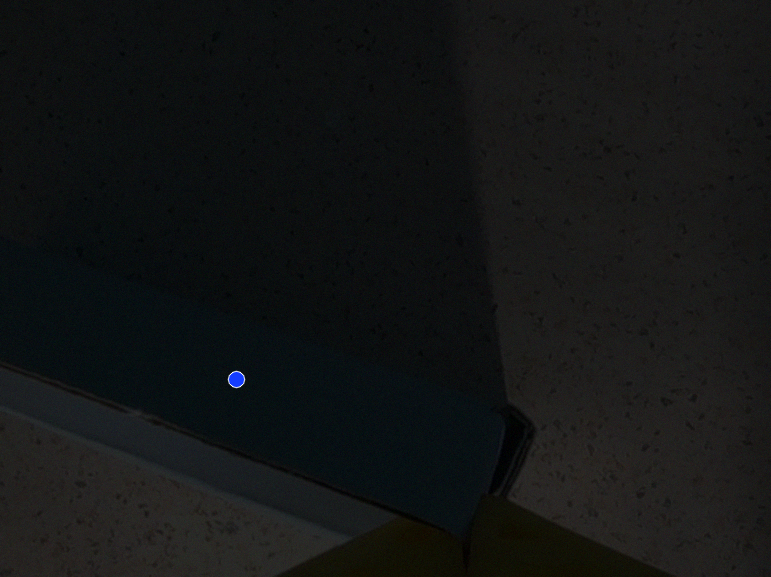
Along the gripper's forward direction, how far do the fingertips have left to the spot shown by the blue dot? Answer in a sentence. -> Depth-wise, along the approach, the spot shown by the blue dot lies in front of the fingers by 29 millimeters.
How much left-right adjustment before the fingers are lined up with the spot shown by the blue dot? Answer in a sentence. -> In the left-right direction, the spot shown by the blue dot is displaced from the claw by 43 millimeters to the left.
